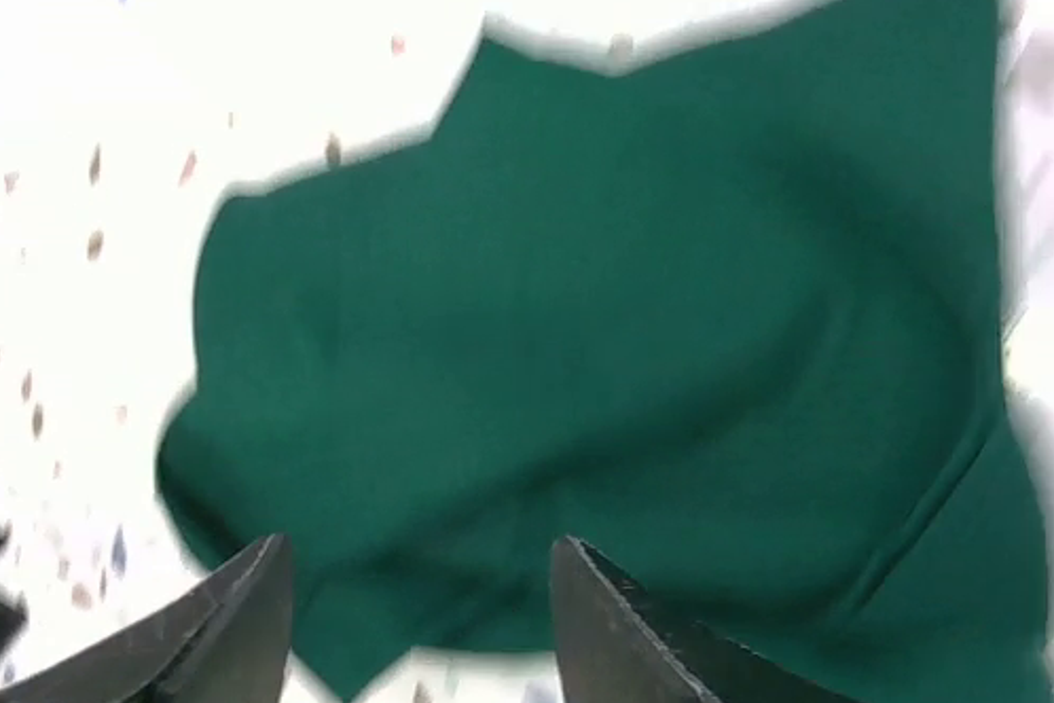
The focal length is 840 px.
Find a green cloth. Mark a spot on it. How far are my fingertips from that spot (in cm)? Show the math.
Where the fingertips would meet: at (419, 556), depth ≈ 14.9 cm
Green cloth: at (667, 314), depth ≈ 21.9 cm
Forward = object depth - fingertip depth = 21.9 - 14.9 = 7.0 cm
Right of the fingertips ≈ 6.5 cm
Down from the fingertips ≈ -5.5 cm
Distance = √(forward² + right² + down²) = √(7.0² + 6.5² + (-5.5)²) = 11.0 cm
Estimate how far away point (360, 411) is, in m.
0.254
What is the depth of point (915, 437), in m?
0.192
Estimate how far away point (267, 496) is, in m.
0.269
